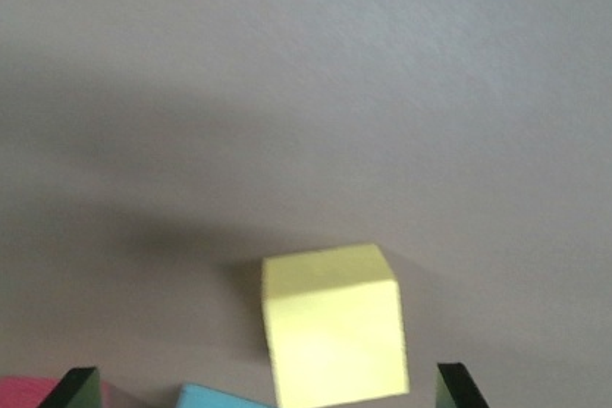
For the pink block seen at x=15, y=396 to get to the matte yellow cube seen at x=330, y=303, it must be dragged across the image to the right.
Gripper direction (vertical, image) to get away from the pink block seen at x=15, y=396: up.
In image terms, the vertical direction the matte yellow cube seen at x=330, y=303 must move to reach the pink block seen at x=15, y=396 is down.
